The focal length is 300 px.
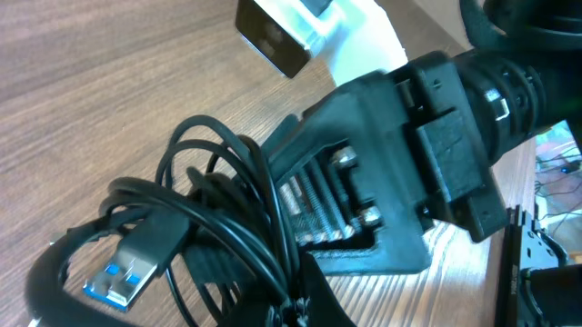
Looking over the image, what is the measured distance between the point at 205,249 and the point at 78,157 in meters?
0.202

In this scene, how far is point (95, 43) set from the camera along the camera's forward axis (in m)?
0.289

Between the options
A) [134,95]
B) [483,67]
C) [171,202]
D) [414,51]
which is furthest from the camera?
[414,51]

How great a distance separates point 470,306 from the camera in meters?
0.338

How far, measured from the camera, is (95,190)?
230 mm

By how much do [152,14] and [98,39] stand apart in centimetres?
7.3

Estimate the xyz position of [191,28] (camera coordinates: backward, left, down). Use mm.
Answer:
(-352, 120, -163)

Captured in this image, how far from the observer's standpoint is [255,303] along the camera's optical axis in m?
0.062

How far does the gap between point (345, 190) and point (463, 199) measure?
38 millimetres

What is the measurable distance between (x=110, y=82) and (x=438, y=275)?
0.404 metres

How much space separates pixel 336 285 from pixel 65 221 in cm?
23.1

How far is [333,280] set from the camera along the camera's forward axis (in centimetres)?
28.1

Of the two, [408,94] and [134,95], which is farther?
[134,95]

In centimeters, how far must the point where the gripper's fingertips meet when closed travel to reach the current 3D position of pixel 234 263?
1.8

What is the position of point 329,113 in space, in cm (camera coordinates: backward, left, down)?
(-9.1, -1.2, -1.6)

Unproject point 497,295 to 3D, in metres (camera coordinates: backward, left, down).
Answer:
(-0.364, -0.257, 0.164)

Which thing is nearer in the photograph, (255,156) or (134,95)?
(255,156)

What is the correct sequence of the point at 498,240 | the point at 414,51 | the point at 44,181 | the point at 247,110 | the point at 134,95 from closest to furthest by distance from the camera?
the point at 44,181 → the point at 134,95 → the point at 247,110 → the point at 498,240 → the point at 414,51

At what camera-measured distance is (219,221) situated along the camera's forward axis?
0.262ft

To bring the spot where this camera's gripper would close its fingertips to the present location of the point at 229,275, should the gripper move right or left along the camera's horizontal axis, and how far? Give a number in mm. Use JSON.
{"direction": "left", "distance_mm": 19}

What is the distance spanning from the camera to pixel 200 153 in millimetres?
282

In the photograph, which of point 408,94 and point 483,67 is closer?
point 408,94

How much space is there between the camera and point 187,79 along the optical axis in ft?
1.037

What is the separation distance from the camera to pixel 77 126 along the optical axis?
0.808ft

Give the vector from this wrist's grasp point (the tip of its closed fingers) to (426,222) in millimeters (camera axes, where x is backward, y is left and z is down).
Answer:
(-16, -52, -11)

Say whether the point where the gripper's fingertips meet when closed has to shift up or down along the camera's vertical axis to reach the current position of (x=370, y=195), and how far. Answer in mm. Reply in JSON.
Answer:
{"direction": "up", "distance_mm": 24}

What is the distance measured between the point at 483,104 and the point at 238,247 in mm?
114
